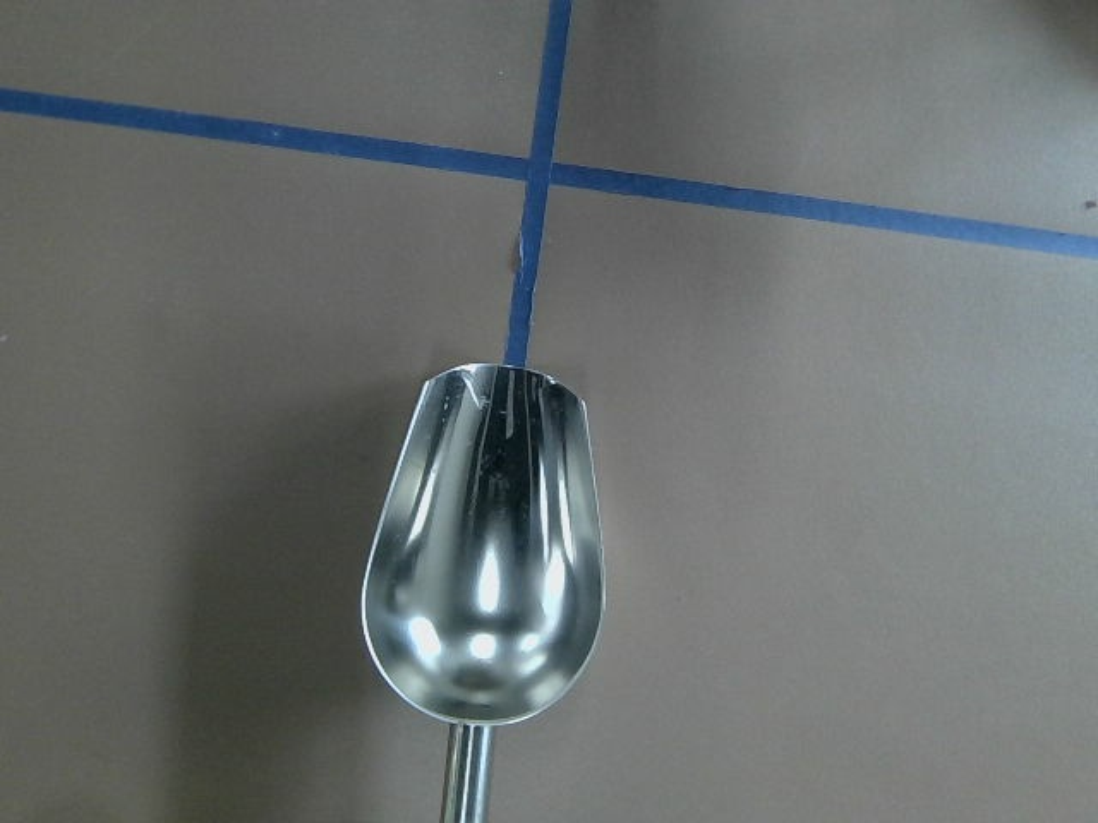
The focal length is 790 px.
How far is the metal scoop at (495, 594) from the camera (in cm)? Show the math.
Actual size ≈ 9.7 cm
Endpoints: (364, 594), (603, 594)
Size in pixels = 603 − 364 = 239 px
Depth = focal length × actual size ÷ size in pixels = 790 × 9.7 ÷ 239 = 32.1 cm
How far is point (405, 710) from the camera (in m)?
0.357
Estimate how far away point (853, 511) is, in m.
0.367
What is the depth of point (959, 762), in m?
0.370
